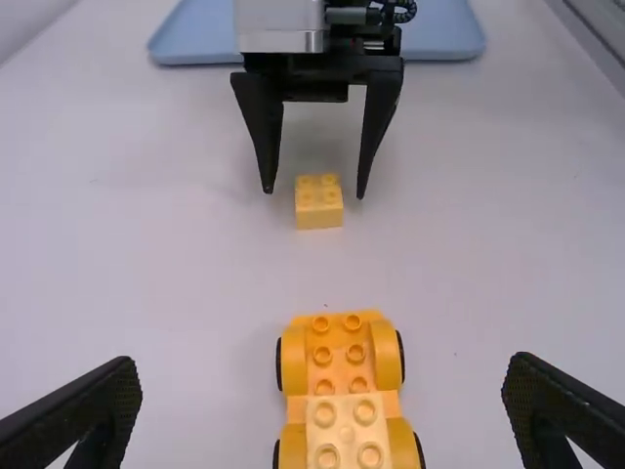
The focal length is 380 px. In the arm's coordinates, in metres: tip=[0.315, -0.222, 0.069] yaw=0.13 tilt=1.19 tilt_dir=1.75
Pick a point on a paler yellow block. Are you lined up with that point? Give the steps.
Paler yellow block: pixel (347, 432)
Where the gripper would land, going straight down: (340, 446)
Gap right in the picture ~ 0.003 m
Gap up in the picture ~ 0.005 m
Picture right, in the arm's axes = (cos(yaw), sin(yaw)) = (cos(0.13), sin(0.13)) = (0.992, 0.130)
Picture up, in the arm's axes = (-sin(yaw), cos(yaw)) = (-0.130, 0.992)
Move = gap right * picture right + gap up * picture up = 0.003 * (0.992, 0.130) + 0.005 * (-0.130, 0.992) = (0.002, 0.005) m
Target = tip + move = (0.315, -0.222) + (0.002, 0.005) = (0.317, -0.217) m
Length of the move = sqrt(0.002**2 + 0.005**2) = 0.005 m
Lined up (within 0.02 m)? 0.005 < 0.02, so yes
